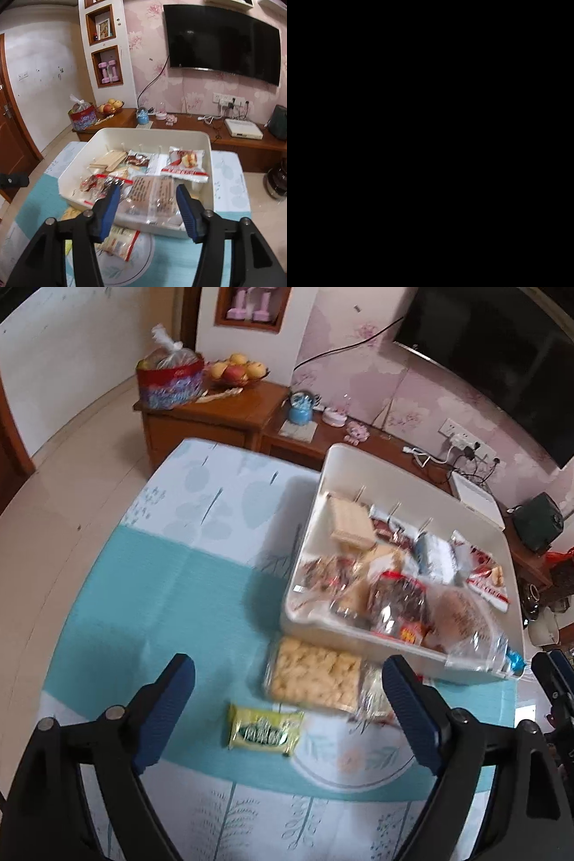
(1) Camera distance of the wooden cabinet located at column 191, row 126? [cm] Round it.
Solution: 107 centimetres
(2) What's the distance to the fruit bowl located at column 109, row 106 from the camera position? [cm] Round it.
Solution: 108 centimetres
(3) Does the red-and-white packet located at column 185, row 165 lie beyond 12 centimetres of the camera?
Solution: yes
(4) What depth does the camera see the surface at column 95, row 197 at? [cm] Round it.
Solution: 23 centimetres
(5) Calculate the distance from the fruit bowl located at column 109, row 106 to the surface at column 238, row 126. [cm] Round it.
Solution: 110 centimetres
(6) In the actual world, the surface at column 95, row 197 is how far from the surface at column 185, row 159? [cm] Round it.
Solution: 19 centimetres
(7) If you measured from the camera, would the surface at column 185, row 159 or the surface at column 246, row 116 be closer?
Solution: the surface at column 185, row 159
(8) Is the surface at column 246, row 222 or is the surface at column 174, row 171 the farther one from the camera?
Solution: the surface at column 174, row 171
